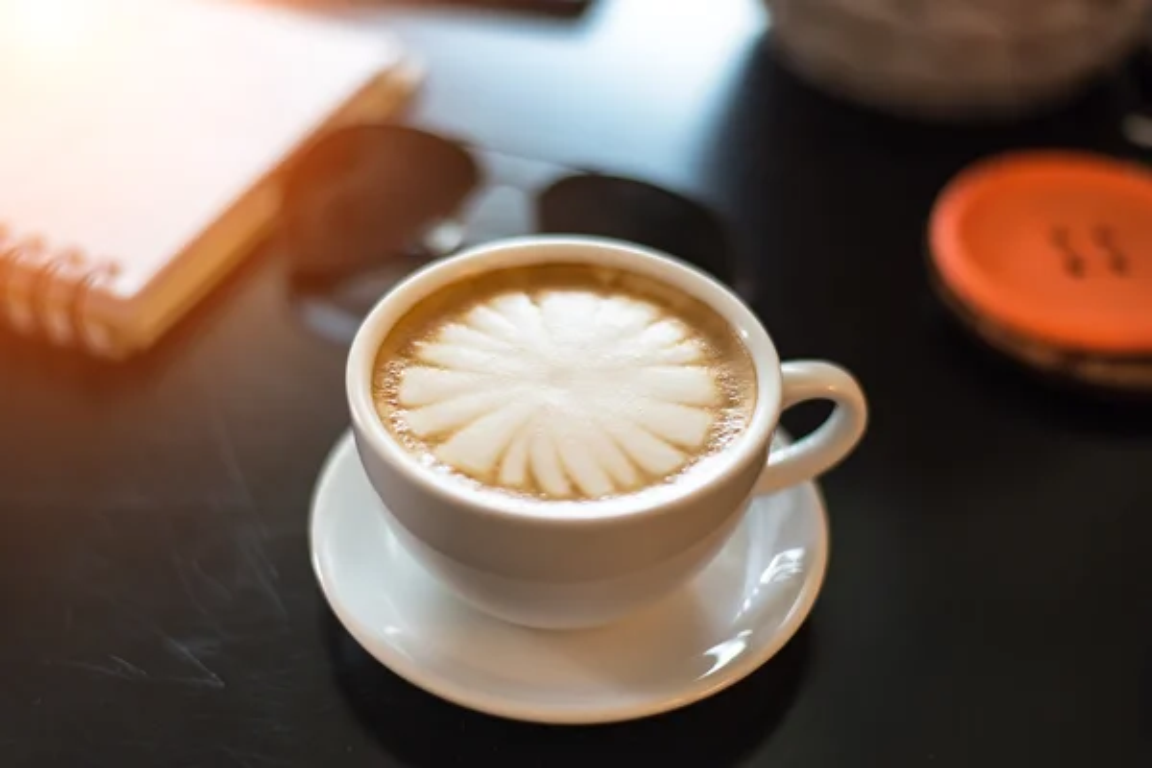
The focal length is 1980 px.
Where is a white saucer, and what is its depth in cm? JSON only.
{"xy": [584, 657], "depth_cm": 49.6}
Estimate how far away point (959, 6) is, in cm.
65.3
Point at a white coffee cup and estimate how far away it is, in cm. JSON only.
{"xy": [596, 532], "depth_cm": 46.6}
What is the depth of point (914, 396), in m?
0.595
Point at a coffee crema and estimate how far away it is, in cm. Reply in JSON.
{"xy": [561, 383], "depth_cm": 50.4}
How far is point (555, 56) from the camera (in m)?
0.745
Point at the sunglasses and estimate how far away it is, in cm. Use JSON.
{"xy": [454, 210], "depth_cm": 65.1}
